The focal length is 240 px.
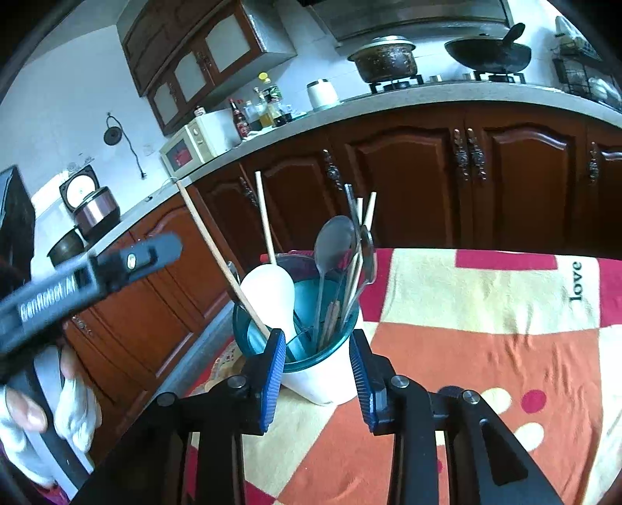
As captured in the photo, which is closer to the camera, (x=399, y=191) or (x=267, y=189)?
(x=399, y=191)

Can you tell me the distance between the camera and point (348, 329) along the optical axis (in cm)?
18.5

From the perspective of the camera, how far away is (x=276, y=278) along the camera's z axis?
0.224m

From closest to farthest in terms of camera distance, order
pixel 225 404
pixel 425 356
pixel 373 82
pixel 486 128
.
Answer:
pixel 225 404 < pixel 425 356 < pixel 486 128 < pixel 373 82

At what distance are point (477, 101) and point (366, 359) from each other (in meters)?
0.648

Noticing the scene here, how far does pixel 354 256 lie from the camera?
18.0cm

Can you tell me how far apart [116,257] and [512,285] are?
386 mm

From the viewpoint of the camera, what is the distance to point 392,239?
30.93 inches

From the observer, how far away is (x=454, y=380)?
0.214 m

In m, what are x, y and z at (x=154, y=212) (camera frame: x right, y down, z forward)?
(-0.743, -0.297, 0.913)

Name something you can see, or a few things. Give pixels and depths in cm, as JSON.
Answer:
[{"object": "white spoon", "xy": [272, 295], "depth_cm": 22.1}]

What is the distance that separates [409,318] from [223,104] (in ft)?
5.578

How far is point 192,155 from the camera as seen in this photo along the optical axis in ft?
3.802

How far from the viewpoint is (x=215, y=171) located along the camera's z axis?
94.0 centimetres

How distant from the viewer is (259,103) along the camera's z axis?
3.075ft

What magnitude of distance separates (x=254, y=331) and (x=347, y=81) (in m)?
1.229

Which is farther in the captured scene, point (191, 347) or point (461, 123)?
point (191, 347)

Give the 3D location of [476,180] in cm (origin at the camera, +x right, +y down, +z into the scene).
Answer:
(44.1, -26.1, 50.3)
